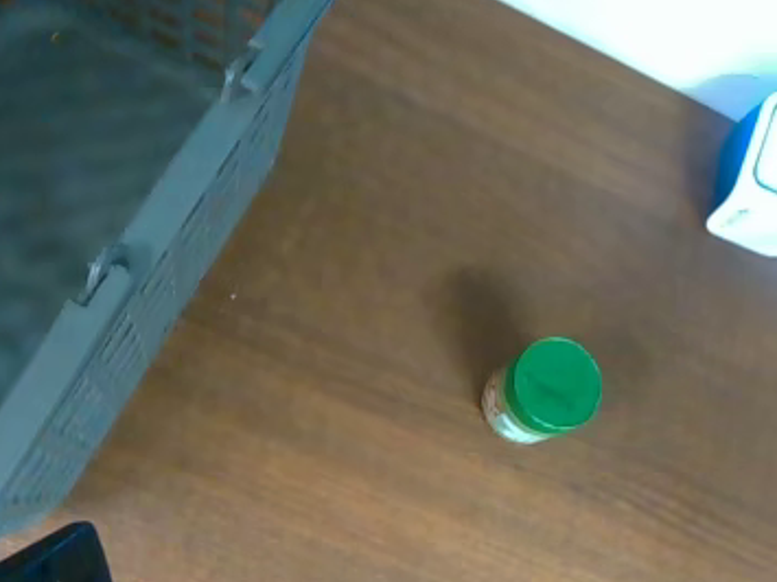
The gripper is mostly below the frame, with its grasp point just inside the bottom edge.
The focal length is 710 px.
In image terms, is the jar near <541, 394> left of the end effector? No.
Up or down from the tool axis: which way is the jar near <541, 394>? The gripper should go down.
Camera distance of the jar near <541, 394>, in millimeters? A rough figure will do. Looks like 491 millimetres.
